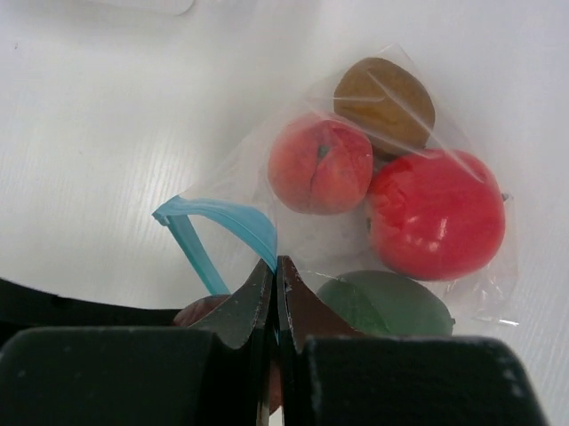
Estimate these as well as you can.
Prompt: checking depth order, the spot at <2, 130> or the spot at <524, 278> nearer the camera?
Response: The spot at <524, 278>

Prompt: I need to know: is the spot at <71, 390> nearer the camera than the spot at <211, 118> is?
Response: Yep

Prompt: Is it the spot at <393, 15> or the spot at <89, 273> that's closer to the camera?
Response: The spot at <393, 15>

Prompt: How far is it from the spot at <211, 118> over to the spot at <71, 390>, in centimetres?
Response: ~26.5 centimeters

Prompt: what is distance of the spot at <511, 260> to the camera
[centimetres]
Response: ~24.5 centimeters

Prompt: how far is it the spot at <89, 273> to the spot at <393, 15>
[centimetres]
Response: ~32.0 centimeters

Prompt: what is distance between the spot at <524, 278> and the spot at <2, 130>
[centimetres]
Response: ~44.2 centimeters

